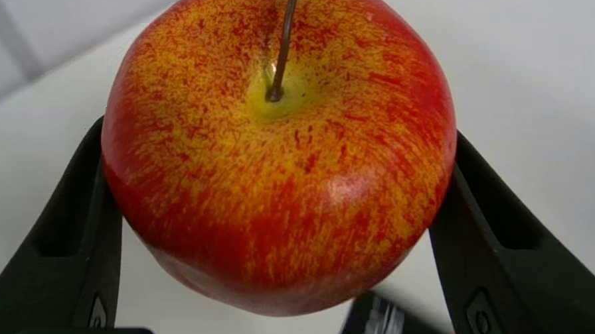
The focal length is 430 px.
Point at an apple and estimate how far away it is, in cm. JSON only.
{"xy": [279, 191], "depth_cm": 6.8}
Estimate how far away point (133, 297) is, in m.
0.220
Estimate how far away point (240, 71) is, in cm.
8.2
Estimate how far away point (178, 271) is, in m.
0.080
